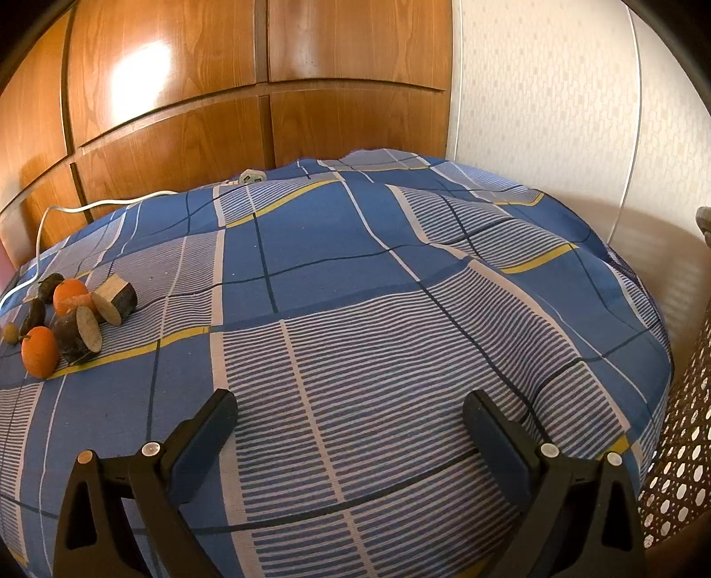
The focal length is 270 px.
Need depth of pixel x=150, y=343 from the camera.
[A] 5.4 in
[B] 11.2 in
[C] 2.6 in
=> [A]
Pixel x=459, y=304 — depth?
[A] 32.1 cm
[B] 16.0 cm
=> [B]
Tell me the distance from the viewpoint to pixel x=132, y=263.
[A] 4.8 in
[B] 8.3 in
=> [B]
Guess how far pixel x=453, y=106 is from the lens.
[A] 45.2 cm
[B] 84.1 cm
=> [A]
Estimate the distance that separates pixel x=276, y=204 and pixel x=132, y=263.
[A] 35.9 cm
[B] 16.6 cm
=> [B]
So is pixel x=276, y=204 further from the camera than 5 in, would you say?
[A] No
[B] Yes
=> [B]
